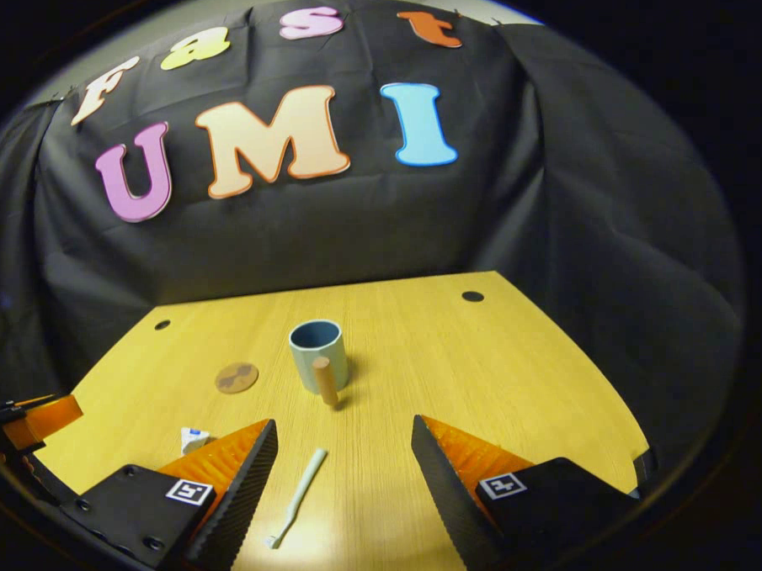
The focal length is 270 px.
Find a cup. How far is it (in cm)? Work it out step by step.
Location: (314, 337)
Endpoints: (295, 360), (344, 351)
Apparent span = sqrt((344 - 295)^2 + (360 - 351)^2) = 50 px
Actual span: about 6.9 cm
Distance from the camera = focal length * actual span / apparent span = 270 * 6.9 / 50 = 37.3 cm
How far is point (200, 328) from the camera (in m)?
0.63
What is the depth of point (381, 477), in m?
0.24
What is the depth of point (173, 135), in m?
0.47
